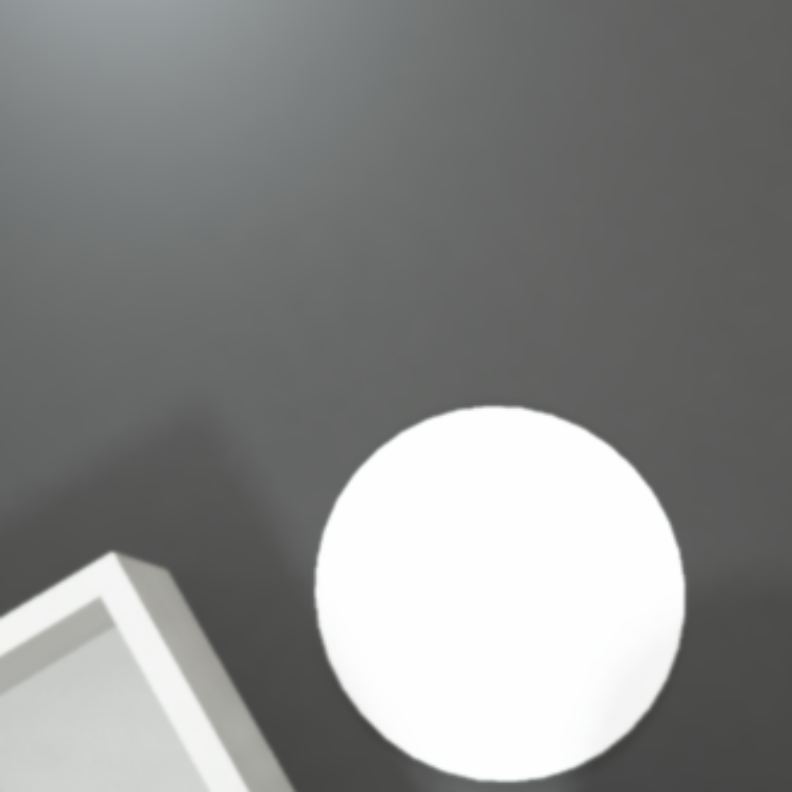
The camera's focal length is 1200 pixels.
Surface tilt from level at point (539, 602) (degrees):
0°
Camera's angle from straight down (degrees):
11°
